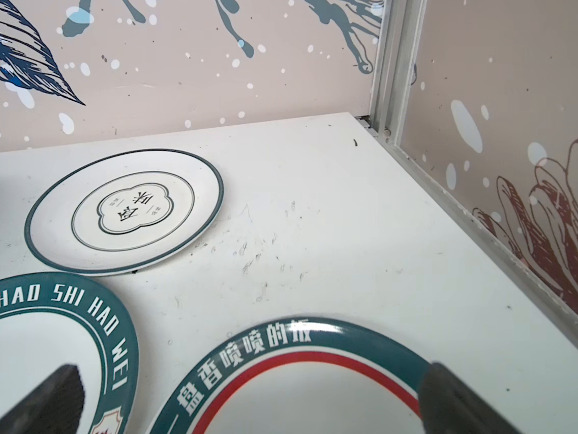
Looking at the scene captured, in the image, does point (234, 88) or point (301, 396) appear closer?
point (301, 396)

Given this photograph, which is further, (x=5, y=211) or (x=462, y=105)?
(x=462, y=105)

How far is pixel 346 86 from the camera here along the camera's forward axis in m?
0.506

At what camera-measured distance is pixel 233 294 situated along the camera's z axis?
0.261 m

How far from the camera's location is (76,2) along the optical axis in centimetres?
36.1

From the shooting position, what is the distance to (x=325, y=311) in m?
0.255

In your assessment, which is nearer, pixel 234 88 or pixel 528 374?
pixel 528 374

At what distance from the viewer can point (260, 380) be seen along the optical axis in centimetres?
20.9

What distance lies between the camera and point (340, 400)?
207 mm

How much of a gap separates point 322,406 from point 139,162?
0.306 m

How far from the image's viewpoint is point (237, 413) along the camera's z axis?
19.8cm

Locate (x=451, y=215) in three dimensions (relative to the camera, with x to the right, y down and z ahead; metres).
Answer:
(0.148, -0.003, 0.337)

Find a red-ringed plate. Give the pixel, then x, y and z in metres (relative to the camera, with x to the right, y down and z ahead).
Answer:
(298, 417), at (0.003, 0.103, 0.202)

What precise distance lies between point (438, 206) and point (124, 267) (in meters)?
0.290

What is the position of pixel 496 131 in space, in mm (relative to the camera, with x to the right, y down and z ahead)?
(200, -80, 353)

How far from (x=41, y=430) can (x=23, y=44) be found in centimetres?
46.6

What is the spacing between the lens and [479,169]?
38.6cm

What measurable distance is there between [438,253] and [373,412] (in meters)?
0.143

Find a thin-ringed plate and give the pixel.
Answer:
(124,208)
